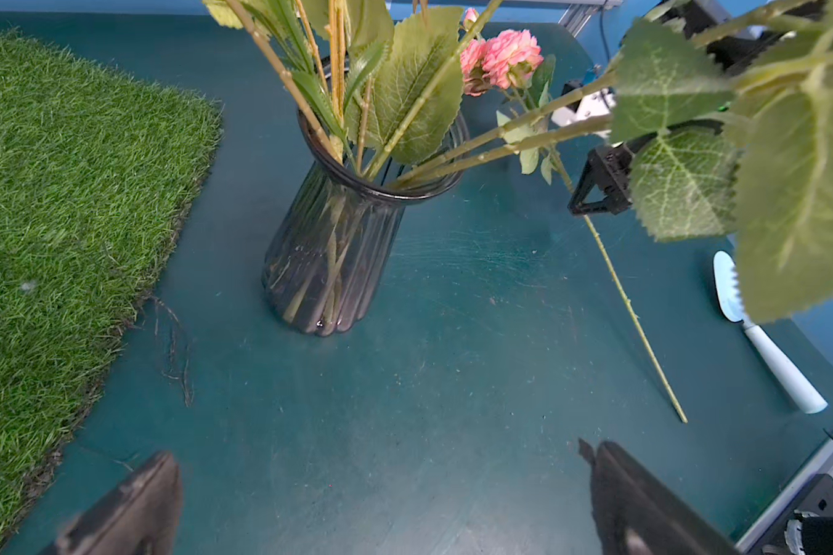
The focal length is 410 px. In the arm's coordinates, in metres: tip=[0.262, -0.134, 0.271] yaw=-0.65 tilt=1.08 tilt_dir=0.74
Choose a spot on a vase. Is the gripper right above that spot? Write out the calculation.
Vase: pixel (327, 255)
Spot straight below the gripper: (272, 490)
Gap right in the picture ~ 0.008 m
Gap up in the picture ~ 0.123 m
Picture right, in the arm's axes = (cos(yaw), sin(yaw)) = (cos(-0.65), sin(-0.65)) = (0.796, -0.605)
Picture up, in the arm's axes = (-sin(yaw), cos(yaw)) = (0.605, 0.796)
Move = gap right * picture right + gap up * picture up = 0.008 * (0.796, -0.605) + 0.123 * (0.605, 0.796) = (0.081, 0.093) m
Target = tip + move = (0.262, -0.134) + (0.081, 0.093) = (0.343, -0.041) m
Distance to move = sqrt(0.081**2 + 0.093**2) = 0.123 m
Lined up (within 0.02 m)? 0.123 >= 0.02, so no
